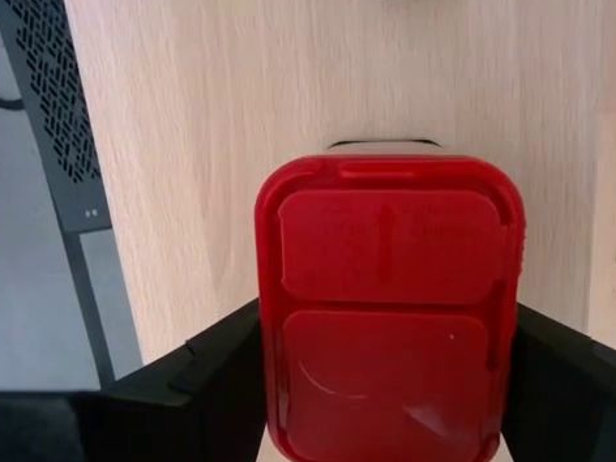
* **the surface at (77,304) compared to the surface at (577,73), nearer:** The surface at (577,73).
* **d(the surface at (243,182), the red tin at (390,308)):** 4.3 in.
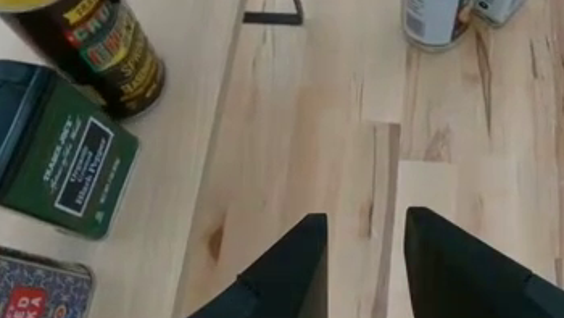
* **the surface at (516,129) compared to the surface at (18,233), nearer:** The surface at (18,233).
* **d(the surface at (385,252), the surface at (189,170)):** 7.0 in.
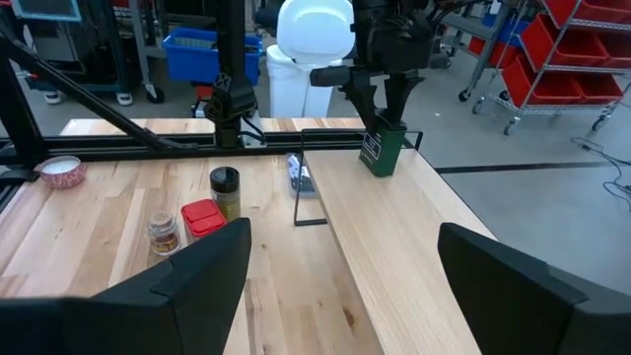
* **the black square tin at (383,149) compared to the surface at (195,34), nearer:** The black square tin at (383,149).
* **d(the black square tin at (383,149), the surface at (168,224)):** 12.7 in.
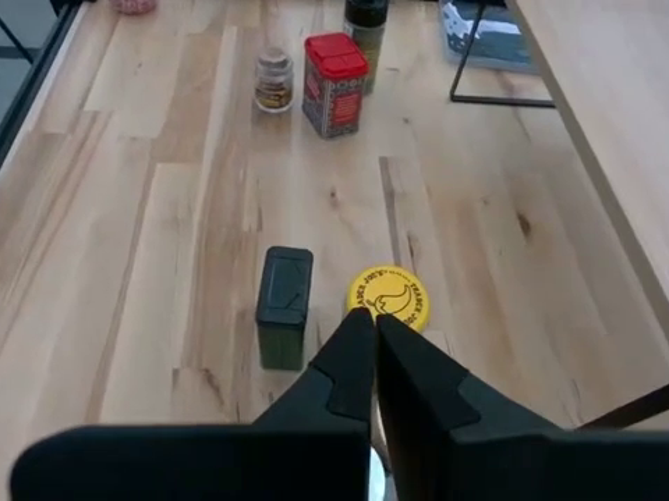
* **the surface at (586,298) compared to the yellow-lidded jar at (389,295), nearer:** The yellow-lidded jar at (389,295).
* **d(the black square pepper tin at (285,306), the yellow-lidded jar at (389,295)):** 2.6 in.
